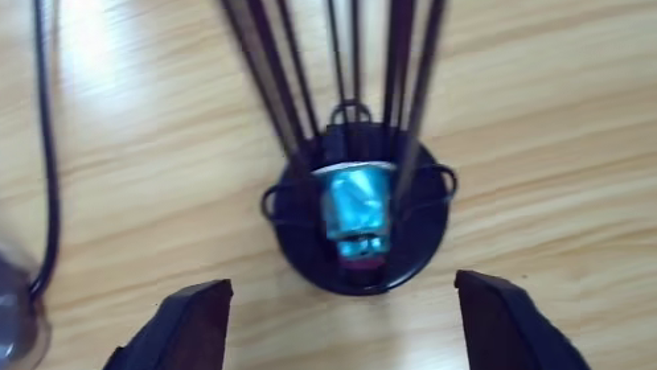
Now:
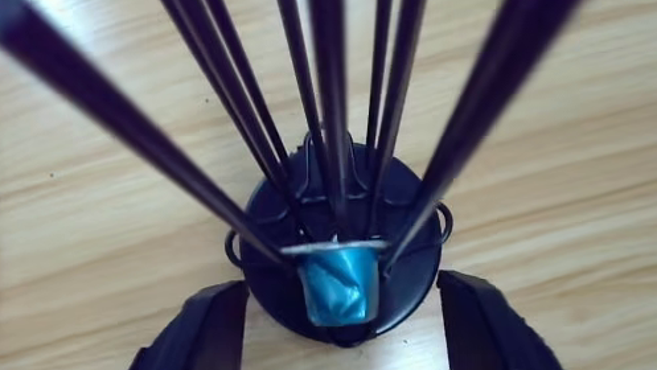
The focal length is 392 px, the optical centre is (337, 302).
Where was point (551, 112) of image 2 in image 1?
[550, 96]
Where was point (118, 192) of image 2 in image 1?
[171, 166]
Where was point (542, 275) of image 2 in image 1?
[544, 237]
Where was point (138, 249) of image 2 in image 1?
[186, 213]
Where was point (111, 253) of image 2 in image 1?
[164, 217]
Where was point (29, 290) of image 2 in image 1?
[93, 247]
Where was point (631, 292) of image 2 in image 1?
[627, 253]
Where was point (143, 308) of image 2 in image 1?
[188, 264]
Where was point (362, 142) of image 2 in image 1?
[381, 120]
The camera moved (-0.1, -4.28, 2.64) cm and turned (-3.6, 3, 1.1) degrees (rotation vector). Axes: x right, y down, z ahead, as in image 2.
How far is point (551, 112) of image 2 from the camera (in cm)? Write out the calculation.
Match in image 1: (550, 96)
Lens distortion: small
Corrected for the turn = (550, 96) rotated by (3.6, -3, -1.1) degrees = (527, 66)
Parallax in y = 66 - 112 = -46 px
Pixels from centre = 66 - 302 = -236 px
Depth = (focal length * move down - pixels from centre * move ahead) / parallax = (392 * (-4.28) - (-236) * 2.64) / (-46) = (-1677.76 - (-623.04)) / (-46) = -1054.72 / (-46) = 22.9 cm
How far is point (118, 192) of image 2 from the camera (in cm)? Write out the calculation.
Match in image 1: (171, 166)
Lens distortion: small
Corrected for the turn = (171, 166) rotated by (3.6, -3, -1.1) degrees = (139, 138)
Parallax in y = 138 - 192 = -54 px
Pixels from centre = 138 - 302 = -164 px
Depth = (focal length * move down - pixels from centre * move ahead) / parallax = (392 * (-4.28) - (-164) * 2.64) / (-54) = (-1677.76 - (-432.96)) / (-54) = -1244.8 / (-54) = 23.1 cm
